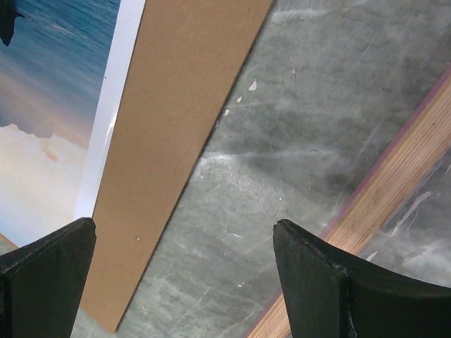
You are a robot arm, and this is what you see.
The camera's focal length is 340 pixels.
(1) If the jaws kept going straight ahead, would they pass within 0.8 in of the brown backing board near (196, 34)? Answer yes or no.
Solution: No
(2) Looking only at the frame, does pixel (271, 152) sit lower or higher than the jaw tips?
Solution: Pixel (271, 152) is higher in the frame.
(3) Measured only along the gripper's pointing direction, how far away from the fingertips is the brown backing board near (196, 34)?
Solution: Something like 101 mm.
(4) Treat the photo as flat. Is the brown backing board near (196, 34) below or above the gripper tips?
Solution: The brown backing board near (196, 34) appears above the gripper tips in the photo.
